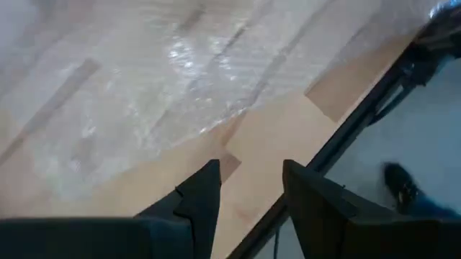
The end effector points straight at the bubble wrap near (128,73) after shifting 0.11 m to the left and 0.03 m up.
The approach depth from the fingertips to the bubble wrap near (128,73) is about 0.13 m.
